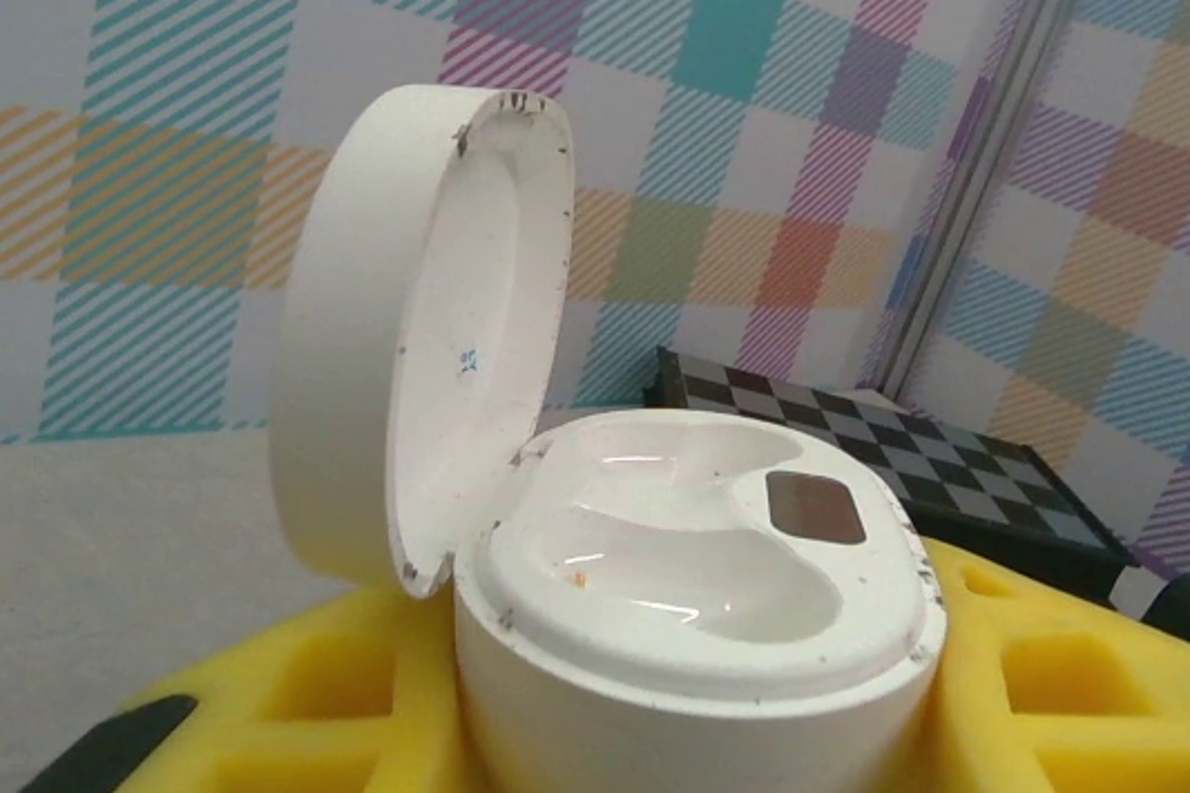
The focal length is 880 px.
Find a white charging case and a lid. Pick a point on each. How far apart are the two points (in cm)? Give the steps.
White charging case: at (702, 606), depth ≈ 6.4 cm
Lid: at (380, 369), depth ≈ 5.7 cm
Offset across the image ≈ 2.8 cm
Depth offset = 6.4 − 5.7 = 0.7 cm
Total distance = √(offset across the image² + depth offset²) = √(2.8² + 0.7²) = 2.9 cm
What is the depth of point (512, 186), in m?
0.10
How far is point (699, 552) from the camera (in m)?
0.07
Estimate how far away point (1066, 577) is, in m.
0.63
